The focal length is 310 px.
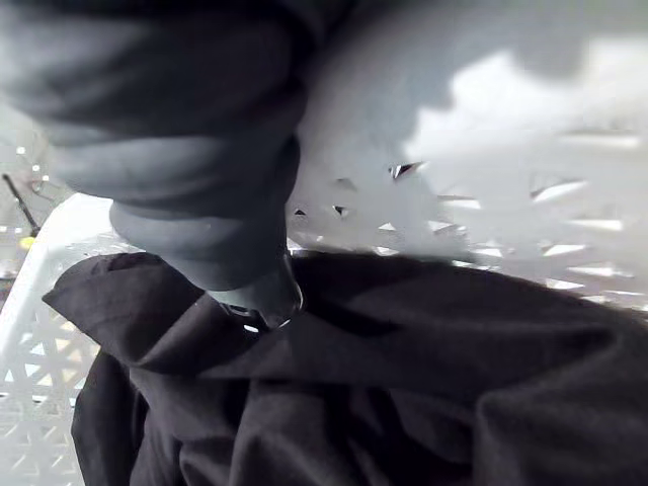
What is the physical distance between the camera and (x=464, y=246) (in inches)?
3.25

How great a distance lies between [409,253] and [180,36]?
7.9 centimetres

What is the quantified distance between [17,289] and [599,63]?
228 millimetres

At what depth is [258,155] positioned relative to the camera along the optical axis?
2.05 inches

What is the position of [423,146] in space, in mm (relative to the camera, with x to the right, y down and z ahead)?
(21, -21, 60)

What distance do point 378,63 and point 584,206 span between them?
5.1cm

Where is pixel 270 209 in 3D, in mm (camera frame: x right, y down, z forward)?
(-9, -9, 63)

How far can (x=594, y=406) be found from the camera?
0.216 feet

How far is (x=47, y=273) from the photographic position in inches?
6.17

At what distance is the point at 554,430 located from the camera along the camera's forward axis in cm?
6.7

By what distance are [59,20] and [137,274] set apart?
10.7cm

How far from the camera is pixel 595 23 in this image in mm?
39

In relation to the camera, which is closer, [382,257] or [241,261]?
[241,261]

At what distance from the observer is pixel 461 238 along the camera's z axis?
8.0 cm

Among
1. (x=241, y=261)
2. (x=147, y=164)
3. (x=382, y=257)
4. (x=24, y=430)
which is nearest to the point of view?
(x=147, y=164)

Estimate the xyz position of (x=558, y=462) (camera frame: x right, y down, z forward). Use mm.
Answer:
(54, 46, 66)

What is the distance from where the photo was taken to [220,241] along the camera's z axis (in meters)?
0.059

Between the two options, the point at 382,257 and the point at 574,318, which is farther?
the point at 382,257

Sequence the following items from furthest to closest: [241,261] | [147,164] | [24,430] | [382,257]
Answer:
[24,430] → [382,257] → [241,261] → [147,164]

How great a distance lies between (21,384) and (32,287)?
0.053 m

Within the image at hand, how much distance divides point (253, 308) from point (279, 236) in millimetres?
27

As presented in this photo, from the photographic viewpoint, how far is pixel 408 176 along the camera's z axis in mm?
67

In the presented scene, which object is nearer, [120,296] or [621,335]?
[621,335]
